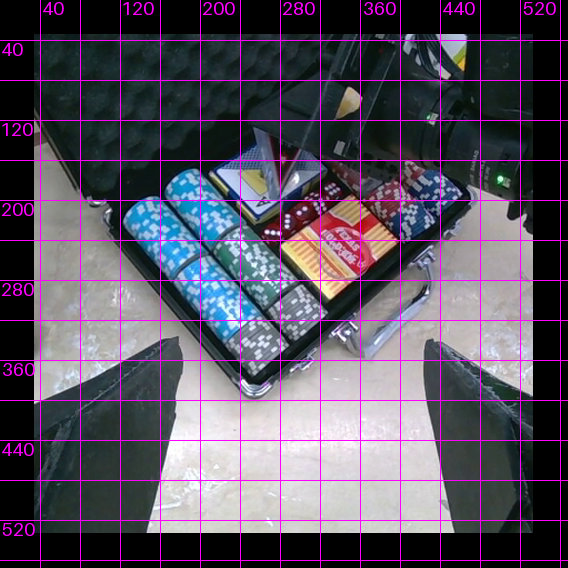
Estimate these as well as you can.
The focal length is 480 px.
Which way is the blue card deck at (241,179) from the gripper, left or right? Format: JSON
{"estimate": "left"}

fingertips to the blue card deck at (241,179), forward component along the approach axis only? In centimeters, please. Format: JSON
{"estimate_cm": 27.5}

